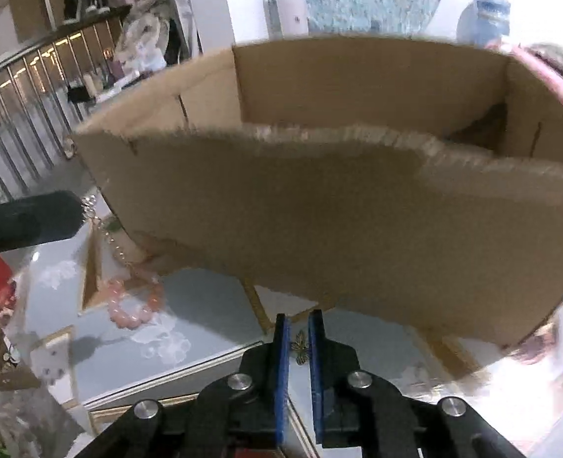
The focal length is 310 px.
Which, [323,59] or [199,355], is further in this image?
[323,59]

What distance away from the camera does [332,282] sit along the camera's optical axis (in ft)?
0.532

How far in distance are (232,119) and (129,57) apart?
1803 millimetres

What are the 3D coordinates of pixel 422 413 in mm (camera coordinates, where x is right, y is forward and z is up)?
(36, 63, -48)

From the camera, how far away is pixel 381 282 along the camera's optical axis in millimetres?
144

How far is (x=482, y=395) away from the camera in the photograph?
114 mm

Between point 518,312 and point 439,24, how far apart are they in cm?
223.0

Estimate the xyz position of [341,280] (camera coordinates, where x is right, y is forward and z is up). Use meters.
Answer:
(0.031, 0.156, -0.027)

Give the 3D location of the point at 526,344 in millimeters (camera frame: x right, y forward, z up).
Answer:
(142, 124, -64)

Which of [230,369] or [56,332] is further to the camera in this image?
[56,332]

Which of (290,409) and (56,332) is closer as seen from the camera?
(290,409)

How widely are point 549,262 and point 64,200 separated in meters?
0.194

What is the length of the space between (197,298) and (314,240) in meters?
0.097

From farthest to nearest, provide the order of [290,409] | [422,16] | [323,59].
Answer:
[422,16] → [323,59] → [290,409]

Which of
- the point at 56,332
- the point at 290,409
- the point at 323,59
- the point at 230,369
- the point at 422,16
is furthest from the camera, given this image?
the point at 422,16

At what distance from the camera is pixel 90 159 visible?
0.586 feet

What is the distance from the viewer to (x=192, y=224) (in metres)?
0.180

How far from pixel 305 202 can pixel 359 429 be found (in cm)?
8.9

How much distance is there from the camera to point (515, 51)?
1.728 feet

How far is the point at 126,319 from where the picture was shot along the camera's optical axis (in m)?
0.189

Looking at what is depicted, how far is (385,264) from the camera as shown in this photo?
0.436 feet

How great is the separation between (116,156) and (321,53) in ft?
0.736

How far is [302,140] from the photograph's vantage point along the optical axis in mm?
104
